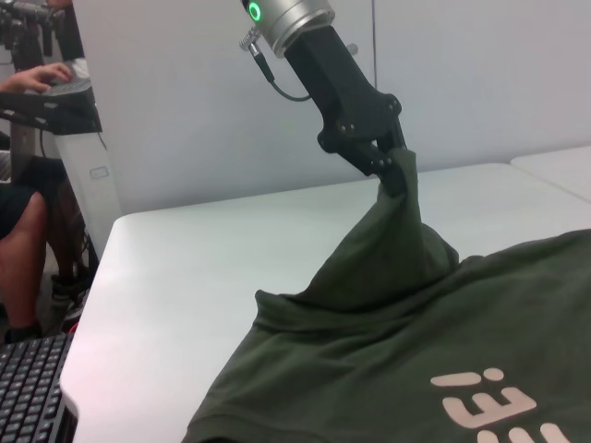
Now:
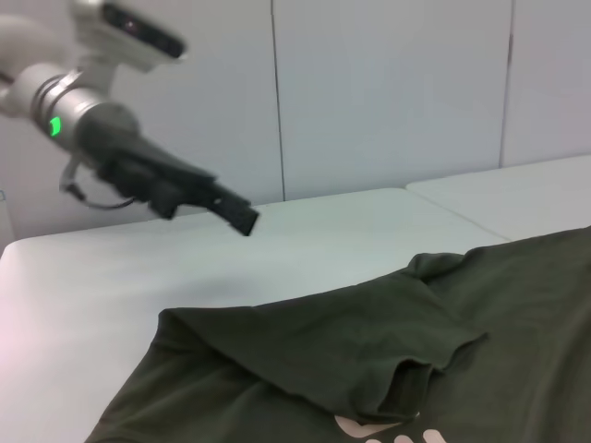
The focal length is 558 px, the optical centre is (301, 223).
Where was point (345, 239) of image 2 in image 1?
[446, 218]
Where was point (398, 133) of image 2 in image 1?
[503, 105]
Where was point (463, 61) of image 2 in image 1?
[578, 25]
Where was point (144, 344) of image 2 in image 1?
[246, 320]
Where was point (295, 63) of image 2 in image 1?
[394, 33]
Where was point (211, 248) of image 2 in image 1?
[306, 226]
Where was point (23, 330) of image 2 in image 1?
[134, 302]
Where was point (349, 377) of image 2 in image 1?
[457, 365]
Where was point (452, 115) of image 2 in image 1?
[565, 84]
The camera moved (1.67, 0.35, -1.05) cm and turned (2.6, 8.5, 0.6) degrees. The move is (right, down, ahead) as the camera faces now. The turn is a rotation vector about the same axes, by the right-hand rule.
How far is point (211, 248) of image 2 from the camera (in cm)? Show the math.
Same point in image 1: (306, 226)
Lens distortion: small
Corrected for the turn = (306, 226) rotated by (-2.6, -8.5, -0.6) degrees = (223, 252)
Disparity in x = 223 - 211 = 12 px
Pixels from centre = 223 - 301 = -78 px
Depth = (focal length * move right - pixels from centre * move ahead) / disparity = (558 * 1.67 - (-78) * (-1.05)) / 12 = (931.86 - 81.9) / 12 = 849.96 / 12 = 70.8 cm
